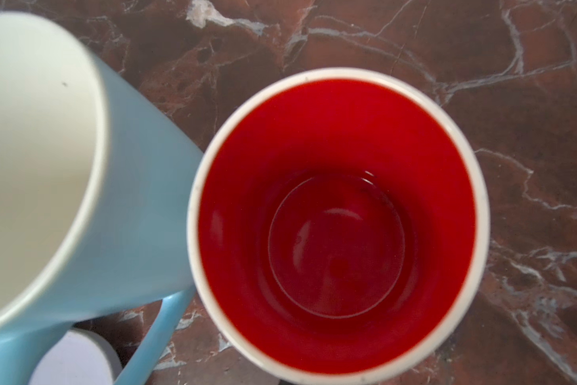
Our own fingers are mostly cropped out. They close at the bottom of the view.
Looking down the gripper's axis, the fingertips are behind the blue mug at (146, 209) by 0.3 in.
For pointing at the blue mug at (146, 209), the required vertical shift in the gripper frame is up.
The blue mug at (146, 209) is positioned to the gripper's left.
